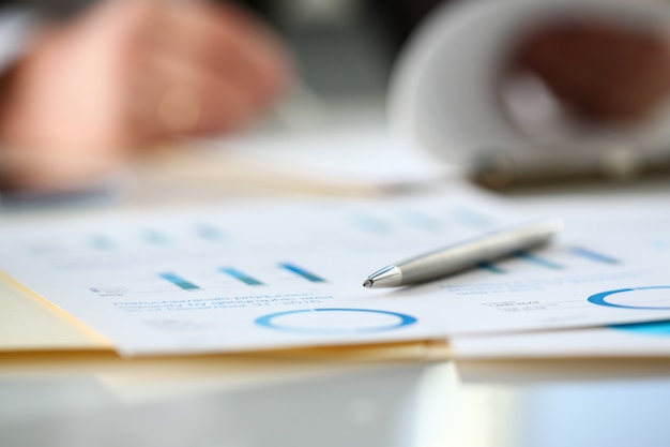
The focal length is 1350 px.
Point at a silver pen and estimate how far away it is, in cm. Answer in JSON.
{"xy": [466, 254], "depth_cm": 50.4}
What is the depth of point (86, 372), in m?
0.417
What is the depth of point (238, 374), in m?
0.414
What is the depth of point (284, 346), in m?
0.422
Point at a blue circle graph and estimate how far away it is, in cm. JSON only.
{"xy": [336, 331], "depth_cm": 43.6}
